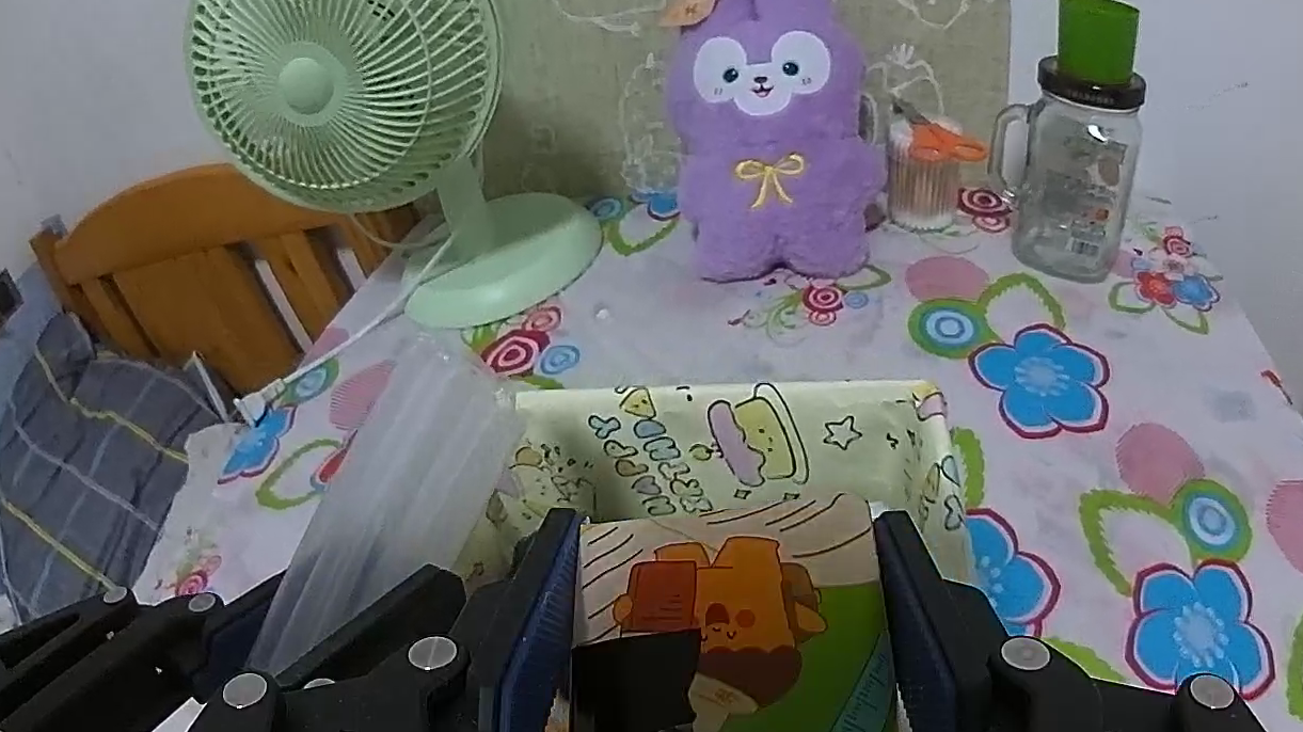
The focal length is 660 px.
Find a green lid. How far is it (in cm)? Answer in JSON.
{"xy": [1098, 42], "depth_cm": 30.9}
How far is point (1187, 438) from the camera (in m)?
0.29
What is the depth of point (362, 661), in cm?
9.9
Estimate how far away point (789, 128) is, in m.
0.40
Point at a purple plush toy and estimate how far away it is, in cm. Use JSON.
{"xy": [769, 141], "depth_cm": 40.0}
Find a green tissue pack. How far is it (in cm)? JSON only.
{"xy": [734, 707], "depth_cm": 8.7}
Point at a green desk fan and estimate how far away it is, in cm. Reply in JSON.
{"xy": [348, 97], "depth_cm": 29.8}
